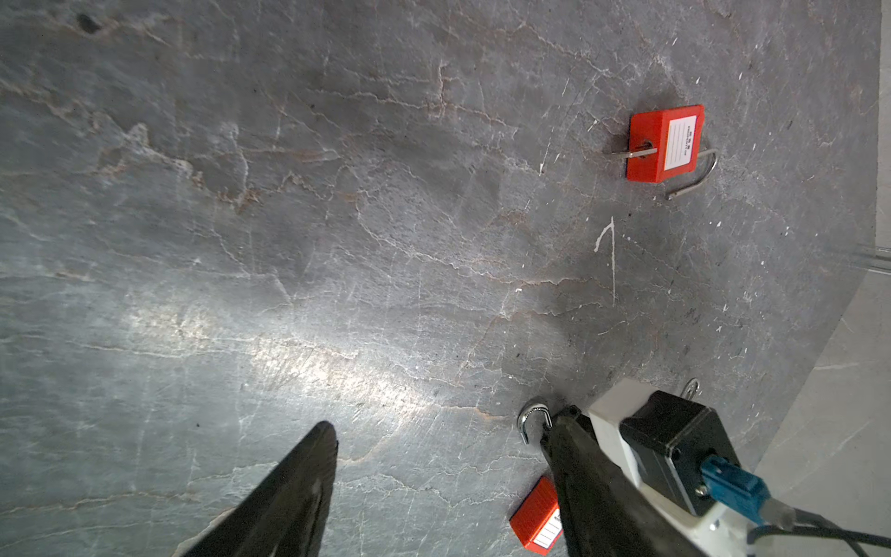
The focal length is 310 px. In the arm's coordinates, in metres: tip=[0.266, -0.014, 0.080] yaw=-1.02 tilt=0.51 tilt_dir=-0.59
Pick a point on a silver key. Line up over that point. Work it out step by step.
Silver key: pixel (634, 153)
Going straight down, the gripper lands at: (375, 336)
Error right in the image: about 0.149 m
Error up in the image: about 0.084 m
Image right, in the arm's axes = (cos(yaw), sin(yaw)) = (cos(-1.02), sin(-1.02)) = (0.523, -0.852)
Image up, in the arm's axes = (-sin(yaw), cos(yaw)) = (0.852, 0.523)
Move = error right * image right + error up * image up = 0.149 * (0.523, -0.852) + 0.084 * (0.852, 0.523) = (0.149, -0.083) m
Target = tip + move = (0.266, -0.014) + (0.149, -0.083) = (0.415, -0.097) m
Distance to move = sqrt(0.149^2 + (-0.083)^2) = 0.171 m
Lined up before the move (within 0.02 m)? 0.171 >= 0.02, so no
